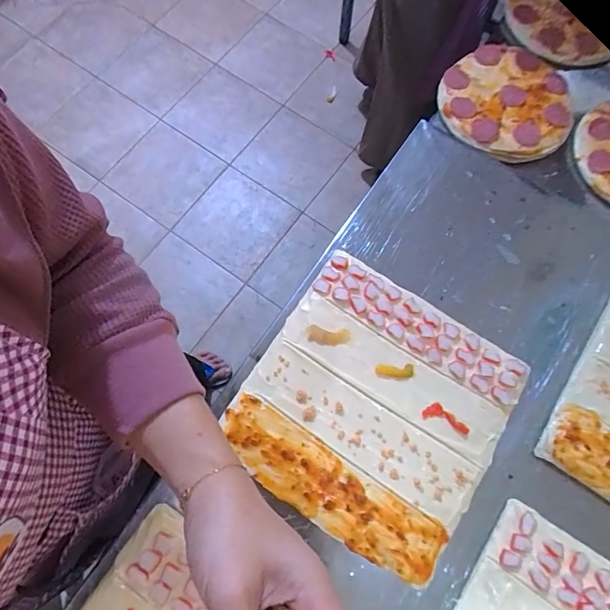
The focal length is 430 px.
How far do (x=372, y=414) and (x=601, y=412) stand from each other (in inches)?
9.51

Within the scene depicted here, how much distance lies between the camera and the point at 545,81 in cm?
66.6

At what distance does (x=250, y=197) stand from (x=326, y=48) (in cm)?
74.9

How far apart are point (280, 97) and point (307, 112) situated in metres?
0.125

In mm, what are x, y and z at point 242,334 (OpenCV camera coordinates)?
(-187, 88, 1288)

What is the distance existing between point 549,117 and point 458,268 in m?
0.318

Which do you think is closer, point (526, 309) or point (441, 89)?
point (526, 309)

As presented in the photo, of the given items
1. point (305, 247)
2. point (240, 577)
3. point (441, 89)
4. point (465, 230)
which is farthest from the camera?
point (305, 247)

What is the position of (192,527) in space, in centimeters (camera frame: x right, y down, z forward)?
(-6.0, 11.8, 22.8)

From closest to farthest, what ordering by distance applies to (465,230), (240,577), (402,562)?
(240,577) → (402,562) → (465,230)

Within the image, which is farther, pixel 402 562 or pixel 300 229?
pixel 300 229

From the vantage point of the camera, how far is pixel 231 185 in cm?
147.6

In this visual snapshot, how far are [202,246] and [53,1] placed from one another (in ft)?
4.606

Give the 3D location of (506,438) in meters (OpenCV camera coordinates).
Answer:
(0.216, 0.143, 0.462)

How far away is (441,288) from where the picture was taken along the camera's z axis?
505 mm

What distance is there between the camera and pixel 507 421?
17.81 inches

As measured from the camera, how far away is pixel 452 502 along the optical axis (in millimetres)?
426

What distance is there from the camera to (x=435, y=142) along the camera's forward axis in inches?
22.33

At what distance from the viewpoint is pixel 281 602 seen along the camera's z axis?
215 mm

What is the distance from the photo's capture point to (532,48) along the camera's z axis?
0.715 m

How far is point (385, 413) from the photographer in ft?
1.468

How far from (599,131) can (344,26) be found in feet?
5.848

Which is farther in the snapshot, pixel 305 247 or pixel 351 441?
pixel 305 247
